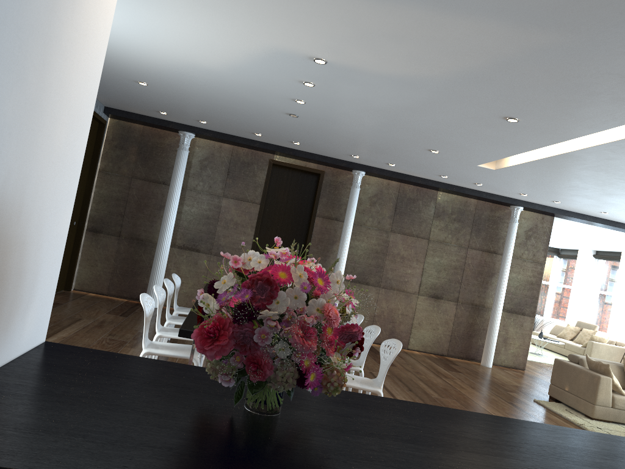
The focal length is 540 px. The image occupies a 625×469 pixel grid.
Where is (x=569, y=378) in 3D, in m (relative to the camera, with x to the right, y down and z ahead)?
(3.52, 1.98, 7.42)

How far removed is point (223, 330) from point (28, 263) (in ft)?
2.19

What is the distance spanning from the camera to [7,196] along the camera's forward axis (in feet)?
4.68

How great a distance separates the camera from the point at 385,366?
454 centimetres

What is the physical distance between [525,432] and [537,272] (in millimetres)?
8608

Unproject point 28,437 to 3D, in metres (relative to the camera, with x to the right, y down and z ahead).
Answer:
(-0.63, 0.45, 1.19)

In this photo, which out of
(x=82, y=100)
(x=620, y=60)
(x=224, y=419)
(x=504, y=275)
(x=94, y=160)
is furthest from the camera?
(x=504, y=275)

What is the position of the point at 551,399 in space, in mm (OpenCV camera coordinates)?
(3419, 2362, 7744)

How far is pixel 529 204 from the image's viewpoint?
9523 millimetres

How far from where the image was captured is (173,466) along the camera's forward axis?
1.19 m

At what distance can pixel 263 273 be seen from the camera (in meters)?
1.55

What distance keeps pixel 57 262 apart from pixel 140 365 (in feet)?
1.57

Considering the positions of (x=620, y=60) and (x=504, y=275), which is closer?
(x=620, y=60)

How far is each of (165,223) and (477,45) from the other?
250 inches

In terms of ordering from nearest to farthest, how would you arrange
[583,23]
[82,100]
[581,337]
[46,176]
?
[46,176]
[82,100]
[583,23]
[581,337]

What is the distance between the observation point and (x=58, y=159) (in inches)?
68.7

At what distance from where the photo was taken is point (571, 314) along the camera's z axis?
1596cm

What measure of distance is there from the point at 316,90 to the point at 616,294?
12.4m

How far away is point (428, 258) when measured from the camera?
383 inches

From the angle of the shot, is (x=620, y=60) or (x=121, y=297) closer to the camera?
(x=620, y=60)

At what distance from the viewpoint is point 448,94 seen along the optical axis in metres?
4.70

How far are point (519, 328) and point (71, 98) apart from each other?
9660mm

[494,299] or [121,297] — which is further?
[494,299]
